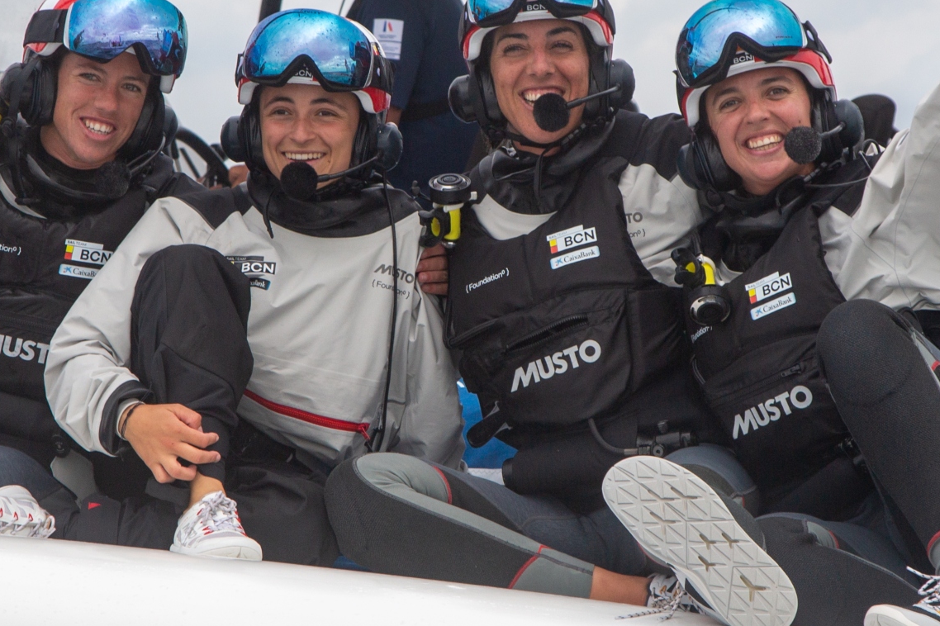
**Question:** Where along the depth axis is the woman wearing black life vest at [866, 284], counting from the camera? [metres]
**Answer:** 2.621 metres

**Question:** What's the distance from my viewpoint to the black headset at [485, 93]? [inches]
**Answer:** 116.8 inches

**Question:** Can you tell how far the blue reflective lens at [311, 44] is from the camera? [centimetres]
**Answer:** 288.2 centimetres

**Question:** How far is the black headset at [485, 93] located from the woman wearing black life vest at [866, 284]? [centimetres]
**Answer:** 72.2 centimetres

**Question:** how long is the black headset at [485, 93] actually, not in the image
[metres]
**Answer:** 0.305 metres

